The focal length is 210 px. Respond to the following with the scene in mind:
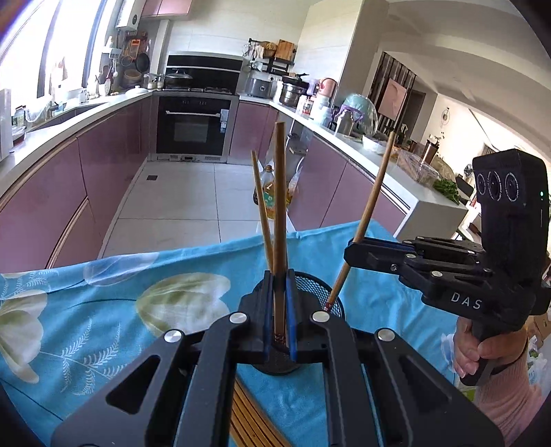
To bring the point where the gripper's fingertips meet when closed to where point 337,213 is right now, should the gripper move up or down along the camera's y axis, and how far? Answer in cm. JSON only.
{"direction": "up", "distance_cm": 7.9}

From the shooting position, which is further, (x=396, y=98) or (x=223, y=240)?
(x=396, y=98)

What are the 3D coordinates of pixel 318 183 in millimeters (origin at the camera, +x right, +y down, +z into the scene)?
(241, -228, 1210)

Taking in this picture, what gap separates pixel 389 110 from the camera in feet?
9.82

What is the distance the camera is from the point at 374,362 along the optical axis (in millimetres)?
61

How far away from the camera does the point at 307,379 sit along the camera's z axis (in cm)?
20.2

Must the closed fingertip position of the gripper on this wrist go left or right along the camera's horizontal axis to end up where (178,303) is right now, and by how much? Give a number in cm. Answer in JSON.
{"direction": "left", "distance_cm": 12.9}

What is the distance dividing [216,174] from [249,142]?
0.54 metres

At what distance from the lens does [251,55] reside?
1971 millimetres

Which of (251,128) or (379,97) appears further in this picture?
(379,97)

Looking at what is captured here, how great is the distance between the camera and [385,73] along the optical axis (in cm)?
256.5

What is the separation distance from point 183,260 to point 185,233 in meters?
1.17

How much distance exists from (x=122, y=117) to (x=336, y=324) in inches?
64.78

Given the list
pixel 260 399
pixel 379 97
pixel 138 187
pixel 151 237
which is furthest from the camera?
pixel 379 97

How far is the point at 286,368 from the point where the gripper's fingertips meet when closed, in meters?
0.14

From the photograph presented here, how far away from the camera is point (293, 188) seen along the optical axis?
1.62 metres

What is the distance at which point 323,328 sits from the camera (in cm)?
7.5

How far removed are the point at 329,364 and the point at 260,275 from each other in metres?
0.26

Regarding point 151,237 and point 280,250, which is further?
point 151,237

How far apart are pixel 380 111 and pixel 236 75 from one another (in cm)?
244.2

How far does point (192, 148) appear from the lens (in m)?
2.09

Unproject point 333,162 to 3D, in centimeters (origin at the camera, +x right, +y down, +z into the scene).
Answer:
(29.3, -31.1, 105.1)

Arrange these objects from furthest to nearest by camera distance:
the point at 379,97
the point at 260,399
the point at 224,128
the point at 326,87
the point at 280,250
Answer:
the point at 379,97, the point at 224,128, the point at 326,87, the point at 260,399, the point at 280,250

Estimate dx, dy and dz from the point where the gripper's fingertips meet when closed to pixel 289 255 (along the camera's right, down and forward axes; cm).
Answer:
(2.2, 2.3, 23.3)

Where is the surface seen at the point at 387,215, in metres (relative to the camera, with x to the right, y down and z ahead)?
(0.410, -0.026, 0.713)

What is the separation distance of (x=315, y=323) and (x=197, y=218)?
1.54m

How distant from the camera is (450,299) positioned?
8.0 cm
